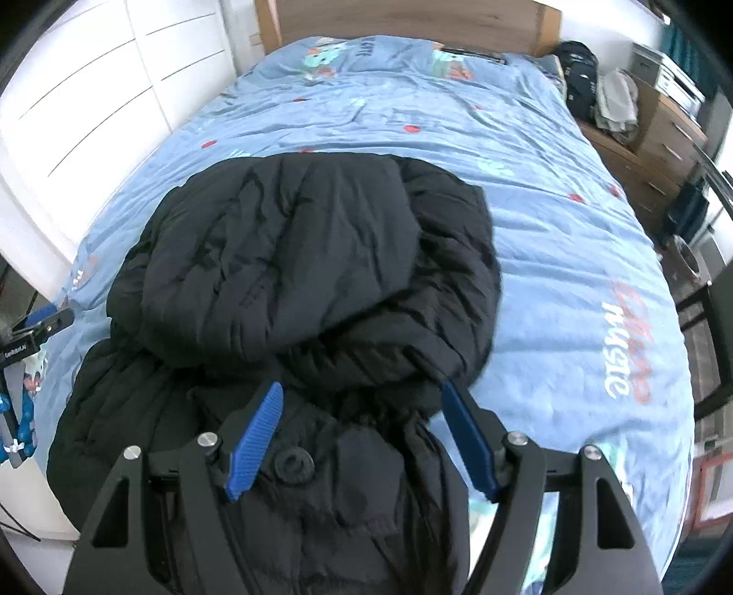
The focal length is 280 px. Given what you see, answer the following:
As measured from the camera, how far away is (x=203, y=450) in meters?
0.065

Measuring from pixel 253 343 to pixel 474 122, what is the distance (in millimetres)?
689

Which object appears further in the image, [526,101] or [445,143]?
[526,101]

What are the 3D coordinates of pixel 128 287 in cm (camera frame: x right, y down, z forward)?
(-29.8, -2.7, 26.4)

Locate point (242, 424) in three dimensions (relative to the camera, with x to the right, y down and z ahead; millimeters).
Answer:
(-39, 38, 80)

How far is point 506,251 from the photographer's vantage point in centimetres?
34.0

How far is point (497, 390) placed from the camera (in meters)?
0.251

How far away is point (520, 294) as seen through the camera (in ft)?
0.998

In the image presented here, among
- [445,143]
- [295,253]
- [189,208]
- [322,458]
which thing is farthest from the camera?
[445,143]

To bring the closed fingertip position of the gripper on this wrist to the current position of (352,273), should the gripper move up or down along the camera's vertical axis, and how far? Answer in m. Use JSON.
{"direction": "up", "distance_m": 0.064}

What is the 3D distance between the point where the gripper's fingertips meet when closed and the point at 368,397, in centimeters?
10.0

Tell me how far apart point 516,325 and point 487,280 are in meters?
0.089

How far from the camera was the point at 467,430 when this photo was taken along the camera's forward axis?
0.276 ft

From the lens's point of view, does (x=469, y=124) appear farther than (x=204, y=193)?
Yes

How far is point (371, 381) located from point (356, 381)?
0.47 inches

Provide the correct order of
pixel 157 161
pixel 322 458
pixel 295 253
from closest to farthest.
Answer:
pixel 322 458
pixel 295 253
pixel 157 161

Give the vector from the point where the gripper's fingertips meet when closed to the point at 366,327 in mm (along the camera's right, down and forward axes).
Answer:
(2, -23, 79)

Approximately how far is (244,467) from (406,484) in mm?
160

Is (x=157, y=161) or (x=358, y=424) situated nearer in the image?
(x=358, y=424)

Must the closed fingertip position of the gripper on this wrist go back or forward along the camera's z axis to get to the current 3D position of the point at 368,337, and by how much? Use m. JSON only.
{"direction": "forward", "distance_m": 0.075}

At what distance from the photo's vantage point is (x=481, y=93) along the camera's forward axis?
0.664 m

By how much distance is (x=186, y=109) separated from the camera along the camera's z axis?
0.937 meters

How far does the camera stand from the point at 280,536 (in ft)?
0.509

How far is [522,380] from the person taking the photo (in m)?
0.254

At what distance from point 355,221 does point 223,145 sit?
1.887 ft

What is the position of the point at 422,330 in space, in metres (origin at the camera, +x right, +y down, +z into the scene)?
(0.044, 0.016, 0.203)

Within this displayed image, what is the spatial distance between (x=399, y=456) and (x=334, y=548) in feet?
0.316
